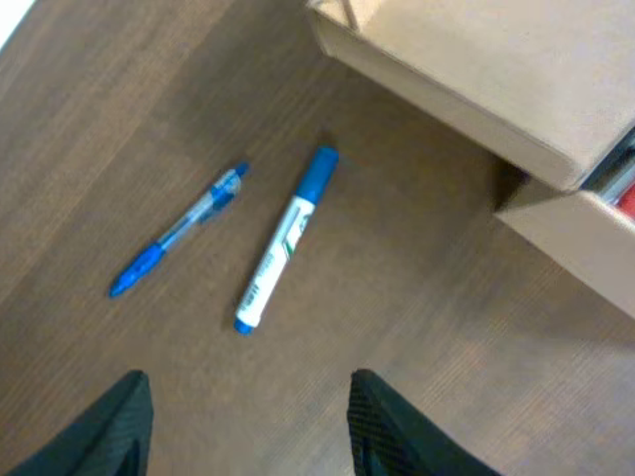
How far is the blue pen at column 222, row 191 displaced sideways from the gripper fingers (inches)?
The side offset from the fingertips to the blue pen at column 222, row 191 works out to 1 in to the left.

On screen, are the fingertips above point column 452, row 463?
Yes.

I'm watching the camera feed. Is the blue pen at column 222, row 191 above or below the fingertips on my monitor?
The blue pen at column 222, row 191 appears above the fingertips in the 2D image.

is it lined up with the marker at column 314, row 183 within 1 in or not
No

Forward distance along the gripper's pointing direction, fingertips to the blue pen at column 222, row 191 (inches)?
Counting only the direction the gripper points, the blue pen at column 222, row 191 is ahead of the jaw tips by 9 in.

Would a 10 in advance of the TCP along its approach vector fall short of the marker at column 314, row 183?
No

